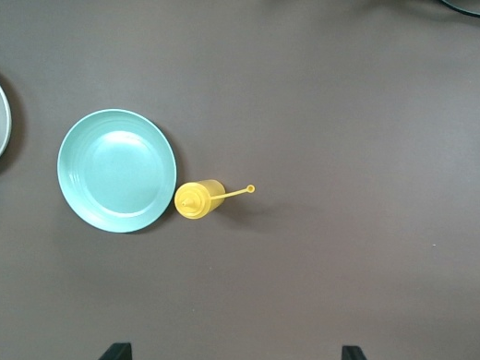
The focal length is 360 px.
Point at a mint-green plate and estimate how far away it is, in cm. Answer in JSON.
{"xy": [116, 161], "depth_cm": 59.5}
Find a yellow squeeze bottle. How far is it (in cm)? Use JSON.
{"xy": [198, 198], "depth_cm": 45.2}
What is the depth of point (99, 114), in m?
0.567
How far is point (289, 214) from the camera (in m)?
0.599
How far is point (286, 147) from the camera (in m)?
0.583
